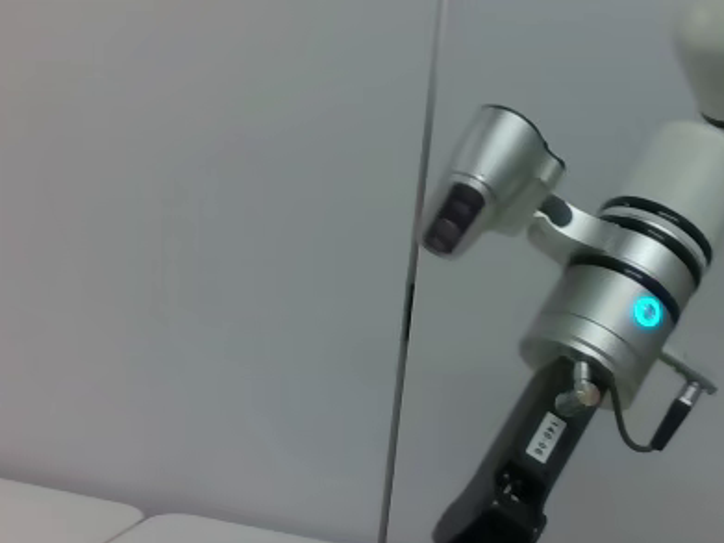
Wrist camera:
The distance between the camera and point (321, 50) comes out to 84.6 centimeters.
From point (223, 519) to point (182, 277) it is 19.5 centimeters.
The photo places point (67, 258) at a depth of 91.3 centimeters.
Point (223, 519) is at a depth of 89.4 centimeters.
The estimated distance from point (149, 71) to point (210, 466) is 31.5 centimeters.
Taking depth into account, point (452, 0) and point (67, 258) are 36.8 centimeters apart.
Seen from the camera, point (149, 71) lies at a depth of 88.3 centimeters.
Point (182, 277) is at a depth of 88.9 centimeters.
